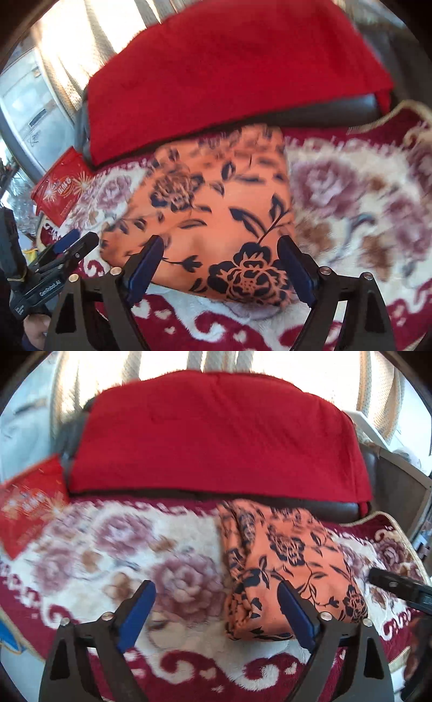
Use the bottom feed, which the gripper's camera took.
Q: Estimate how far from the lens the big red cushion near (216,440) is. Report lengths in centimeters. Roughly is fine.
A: 46 cm
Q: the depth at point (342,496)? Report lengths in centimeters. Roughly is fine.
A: 48 cm
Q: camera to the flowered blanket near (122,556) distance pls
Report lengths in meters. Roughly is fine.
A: 0.29 m
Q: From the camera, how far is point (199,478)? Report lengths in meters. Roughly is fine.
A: 0.48 m
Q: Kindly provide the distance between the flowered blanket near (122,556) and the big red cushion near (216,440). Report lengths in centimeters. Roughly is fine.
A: 42 cm
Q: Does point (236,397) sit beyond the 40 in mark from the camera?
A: no
